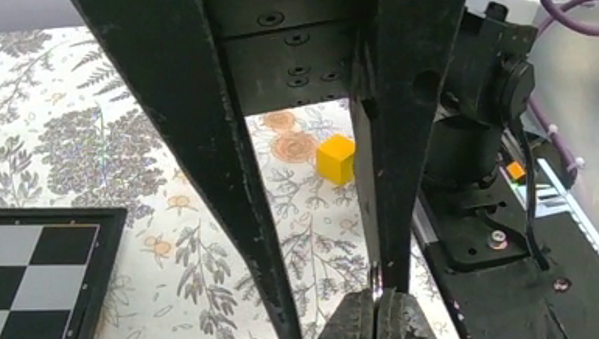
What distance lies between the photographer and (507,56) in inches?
16.33

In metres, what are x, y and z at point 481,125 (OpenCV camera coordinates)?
(0.127, -0.031, 0.456)

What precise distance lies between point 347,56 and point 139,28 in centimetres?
7.1

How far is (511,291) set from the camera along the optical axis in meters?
0.432

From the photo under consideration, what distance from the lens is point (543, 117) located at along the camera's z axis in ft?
1.879

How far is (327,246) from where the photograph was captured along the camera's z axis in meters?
0.471

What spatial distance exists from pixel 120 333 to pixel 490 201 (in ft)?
0.886

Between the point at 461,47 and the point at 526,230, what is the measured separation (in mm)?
127

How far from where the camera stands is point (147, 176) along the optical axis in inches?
20.96

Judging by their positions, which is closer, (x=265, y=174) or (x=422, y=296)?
(x=422, y=296)

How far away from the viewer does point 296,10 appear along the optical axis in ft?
0.526

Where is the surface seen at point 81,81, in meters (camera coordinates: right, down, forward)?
(-0.189, -0.076, 0.631)

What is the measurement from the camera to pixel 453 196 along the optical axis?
488 mm

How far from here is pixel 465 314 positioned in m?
0.419

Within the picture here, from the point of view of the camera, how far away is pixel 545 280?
436 mm

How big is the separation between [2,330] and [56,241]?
0.071m

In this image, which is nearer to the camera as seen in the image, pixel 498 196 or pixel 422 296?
pixel 422 296

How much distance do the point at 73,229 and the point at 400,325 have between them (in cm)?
38.7

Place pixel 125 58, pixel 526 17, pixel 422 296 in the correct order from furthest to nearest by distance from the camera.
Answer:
pixel 422 296
pixel 526 17
pixel 125 58

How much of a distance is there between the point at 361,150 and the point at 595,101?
0.498 meters

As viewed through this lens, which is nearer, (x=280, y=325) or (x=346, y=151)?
(x=280, y=325)

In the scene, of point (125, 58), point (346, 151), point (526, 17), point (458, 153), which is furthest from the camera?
point (346, 151)

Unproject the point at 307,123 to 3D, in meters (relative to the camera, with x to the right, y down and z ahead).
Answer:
(0.009, -0.038, 0.581)
